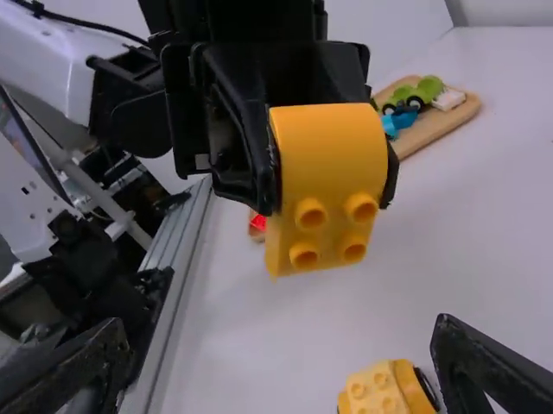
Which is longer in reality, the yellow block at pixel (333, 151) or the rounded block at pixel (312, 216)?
the yellow block
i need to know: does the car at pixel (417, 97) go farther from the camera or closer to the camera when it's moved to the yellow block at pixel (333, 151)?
closer
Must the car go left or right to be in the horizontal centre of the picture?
left
